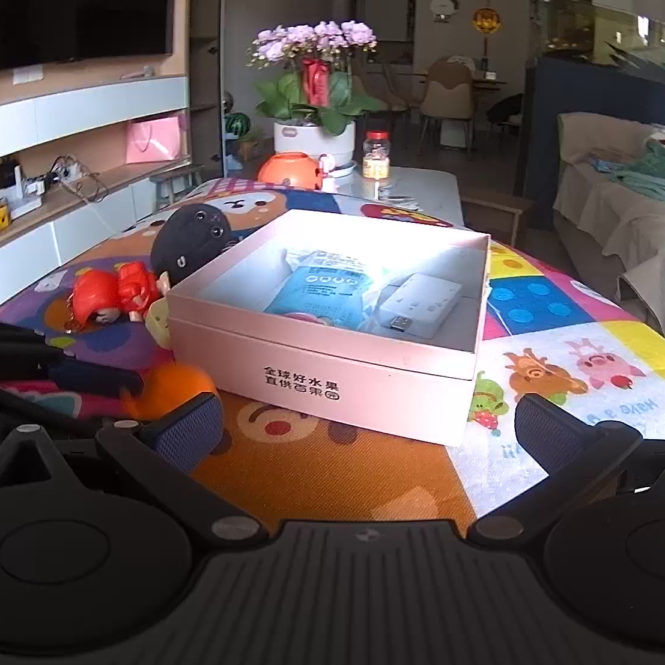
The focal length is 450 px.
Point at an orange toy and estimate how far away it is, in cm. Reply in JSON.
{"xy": [293, 170], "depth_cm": 95.6}
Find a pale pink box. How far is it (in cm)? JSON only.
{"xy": [383, 381], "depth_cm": 24.4}
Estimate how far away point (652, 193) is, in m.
1.189
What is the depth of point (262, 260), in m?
0.379
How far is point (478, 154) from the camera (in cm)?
395.1
